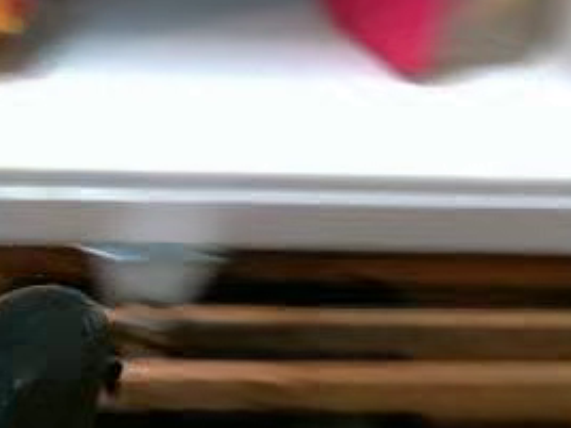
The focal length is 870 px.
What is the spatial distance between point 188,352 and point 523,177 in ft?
0.454

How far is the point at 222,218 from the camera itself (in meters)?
0.306

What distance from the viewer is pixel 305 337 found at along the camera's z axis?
30.3 centimetres

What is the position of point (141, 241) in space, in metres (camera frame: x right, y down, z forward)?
(-0.051, 0.010, 0.307)

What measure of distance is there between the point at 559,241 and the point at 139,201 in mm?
150

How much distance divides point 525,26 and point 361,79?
0.074 metres

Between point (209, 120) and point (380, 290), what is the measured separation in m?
0.098

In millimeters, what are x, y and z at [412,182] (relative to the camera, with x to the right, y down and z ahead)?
(47, -12, 318)

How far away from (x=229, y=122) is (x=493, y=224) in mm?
113

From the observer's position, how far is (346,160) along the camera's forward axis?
0.330 meters

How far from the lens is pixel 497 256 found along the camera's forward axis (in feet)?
1.042

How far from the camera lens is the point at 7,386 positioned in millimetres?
71

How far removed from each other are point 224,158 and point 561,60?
150mm

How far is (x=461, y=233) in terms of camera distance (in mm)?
308

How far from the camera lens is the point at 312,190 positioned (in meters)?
0.320

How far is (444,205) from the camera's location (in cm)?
30.8

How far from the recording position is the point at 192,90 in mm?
369

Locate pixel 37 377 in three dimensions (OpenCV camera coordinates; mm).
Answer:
(-22, 14, 75)
